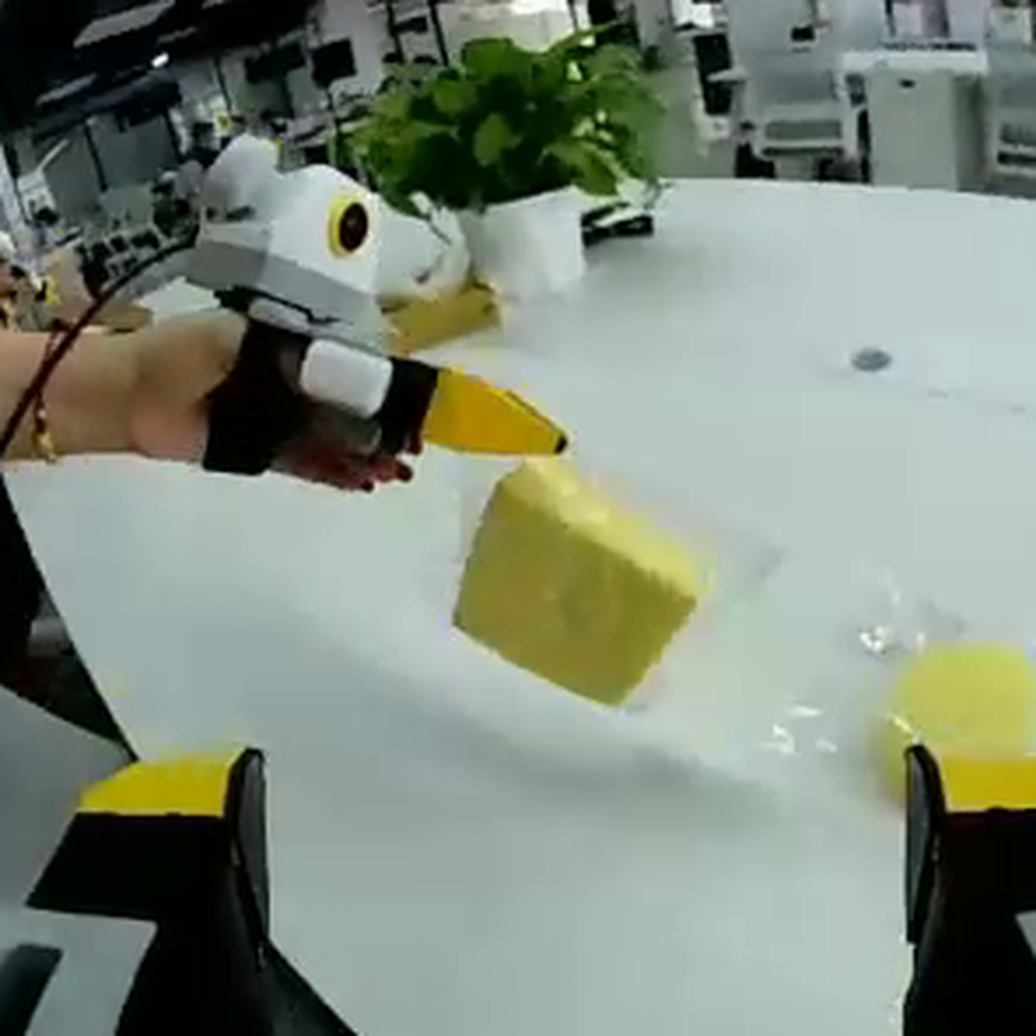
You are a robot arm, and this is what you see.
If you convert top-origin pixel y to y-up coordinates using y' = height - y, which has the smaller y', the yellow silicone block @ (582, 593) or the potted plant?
The yellow silicone block.

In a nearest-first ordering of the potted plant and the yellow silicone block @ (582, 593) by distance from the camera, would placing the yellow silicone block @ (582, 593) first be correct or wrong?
Correct.

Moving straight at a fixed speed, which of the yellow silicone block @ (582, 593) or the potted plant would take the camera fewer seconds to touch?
The yellow silicone block.

